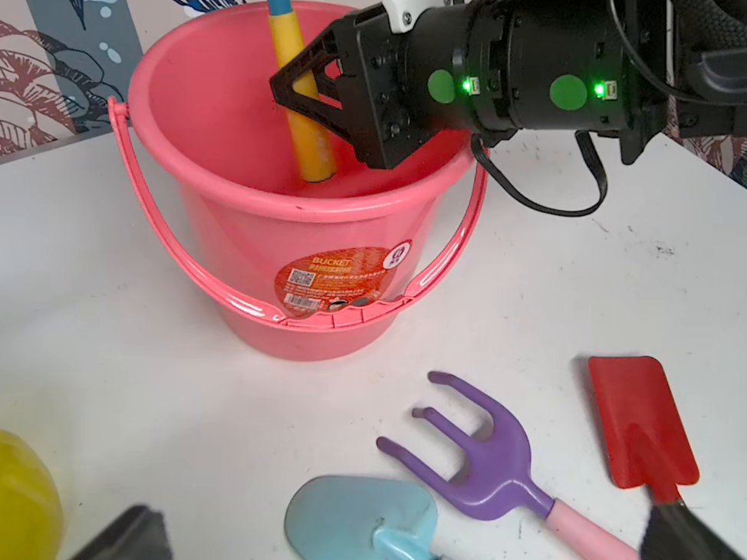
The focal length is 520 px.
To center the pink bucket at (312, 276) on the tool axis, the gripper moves 56 mm left and 70 mm down.
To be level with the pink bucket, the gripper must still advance 196 mm.
